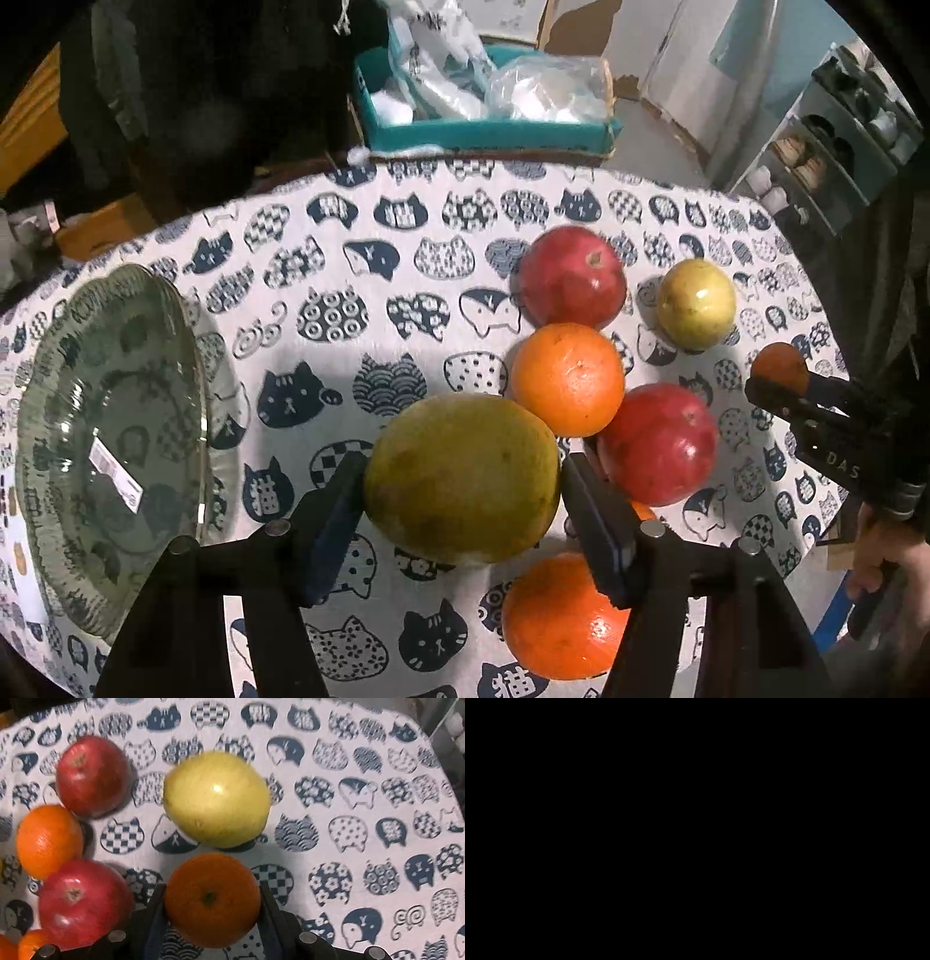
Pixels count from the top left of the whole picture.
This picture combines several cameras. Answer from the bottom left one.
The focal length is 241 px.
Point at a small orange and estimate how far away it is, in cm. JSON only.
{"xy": [213, 899], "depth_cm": 8.9}
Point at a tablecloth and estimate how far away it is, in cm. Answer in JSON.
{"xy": [378, 821], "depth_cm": 19.7}
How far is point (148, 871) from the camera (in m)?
0.189
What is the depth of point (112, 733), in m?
0.234
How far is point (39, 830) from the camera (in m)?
0.144
